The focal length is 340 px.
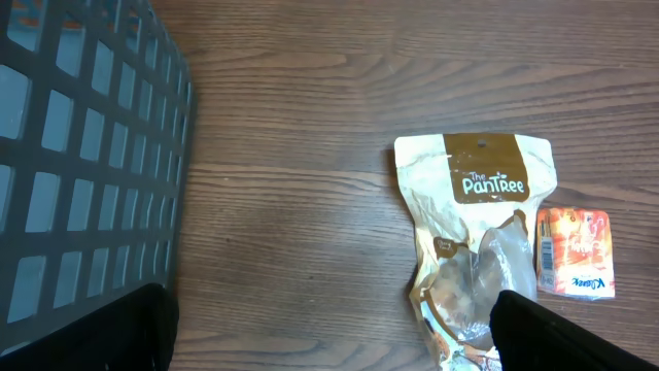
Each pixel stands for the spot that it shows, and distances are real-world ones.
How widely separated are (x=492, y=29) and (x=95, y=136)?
0.37 metres

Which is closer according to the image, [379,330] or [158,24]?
[158,24]

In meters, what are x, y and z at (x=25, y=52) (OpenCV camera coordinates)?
(-0.119, -0.052, 0.129)

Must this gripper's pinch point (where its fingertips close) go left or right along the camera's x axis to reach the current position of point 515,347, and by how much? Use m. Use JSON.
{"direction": "right", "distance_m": 0.048}

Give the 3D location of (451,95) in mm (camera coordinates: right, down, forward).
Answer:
(122, -93, 338)

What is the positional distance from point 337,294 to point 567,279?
20.3cm

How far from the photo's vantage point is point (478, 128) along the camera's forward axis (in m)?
0.33

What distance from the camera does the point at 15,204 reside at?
0.13 m

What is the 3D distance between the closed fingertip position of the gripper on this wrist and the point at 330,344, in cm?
24.6

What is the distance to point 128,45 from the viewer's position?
0.20m

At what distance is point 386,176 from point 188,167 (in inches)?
7.81

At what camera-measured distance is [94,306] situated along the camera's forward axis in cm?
18.8

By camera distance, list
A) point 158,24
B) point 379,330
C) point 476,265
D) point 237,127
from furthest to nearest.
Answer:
1. point 237,127
2. point 379,330
3. point 476,265
4. point 158,24

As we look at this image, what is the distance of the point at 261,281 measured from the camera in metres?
0.32

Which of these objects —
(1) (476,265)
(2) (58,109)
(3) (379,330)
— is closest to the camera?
(2) (58,109)

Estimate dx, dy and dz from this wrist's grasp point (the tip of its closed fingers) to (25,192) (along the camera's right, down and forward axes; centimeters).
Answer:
(-12.3, -3.1, 3.9)

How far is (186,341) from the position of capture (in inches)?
12.48

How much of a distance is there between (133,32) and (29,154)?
10.7 cm

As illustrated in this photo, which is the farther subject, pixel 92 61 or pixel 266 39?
pixel 266 39

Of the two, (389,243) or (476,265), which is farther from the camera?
(389,243)

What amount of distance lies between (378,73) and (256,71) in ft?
0.41

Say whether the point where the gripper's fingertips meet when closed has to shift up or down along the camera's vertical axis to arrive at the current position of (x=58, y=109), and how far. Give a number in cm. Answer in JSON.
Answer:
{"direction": "up", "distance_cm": 6.8}

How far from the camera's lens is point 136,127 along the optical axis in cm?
21.8

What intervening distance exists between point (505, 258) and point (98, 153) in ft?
0.97

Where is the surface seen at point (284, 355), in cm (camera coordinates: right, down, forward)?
(-4.4, 15.8, 31.3)

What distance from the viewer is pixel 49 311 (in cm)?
15.4

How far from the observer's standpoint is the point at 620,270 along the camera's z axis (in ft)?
1.03
